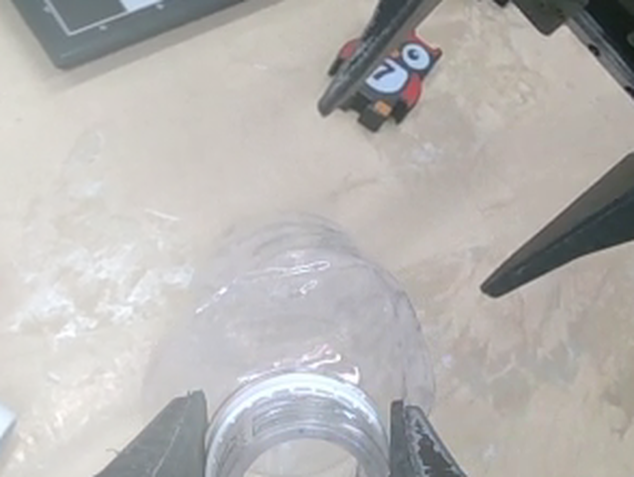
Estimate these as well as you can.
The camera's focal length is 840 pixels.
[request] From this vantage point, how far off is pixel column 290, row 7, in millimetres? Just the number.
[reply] 522
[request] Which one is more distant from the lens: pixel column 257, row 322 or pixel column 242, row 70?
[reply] pixel column 242, row 70
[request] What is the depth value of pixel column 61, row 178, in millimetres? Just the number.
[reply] 436
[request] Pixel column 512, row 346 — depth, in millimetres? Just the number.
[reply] 481
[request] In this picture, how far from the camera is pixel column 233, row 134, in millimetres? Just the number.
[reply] 477
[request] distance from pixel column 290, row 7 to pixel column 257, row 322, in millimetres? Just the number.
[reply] 385
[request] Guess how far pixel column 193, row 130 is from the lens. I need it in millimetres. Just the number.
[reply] 470
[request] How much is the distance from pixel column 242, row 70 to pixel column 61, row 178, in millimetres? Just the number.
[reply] 125
